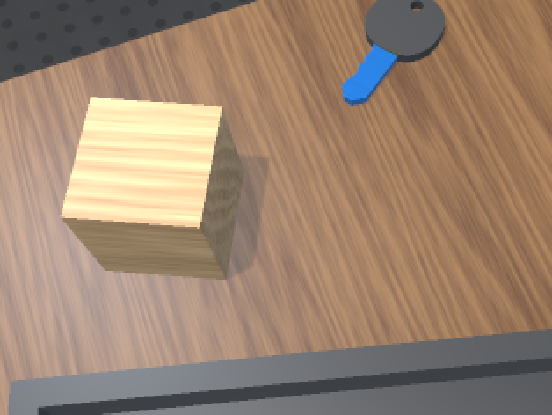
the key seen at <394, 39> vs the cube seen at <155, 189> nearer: the cube
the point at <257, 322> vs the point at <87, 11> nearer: the point at <257, 322>
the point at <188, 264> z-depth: 22.3 centimetres
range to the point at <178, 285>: 23.1 centimetres
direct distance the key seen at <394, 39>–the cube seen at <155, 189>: 9.4 centimetres
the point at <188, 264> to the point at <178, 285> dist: 1.1 centimetres
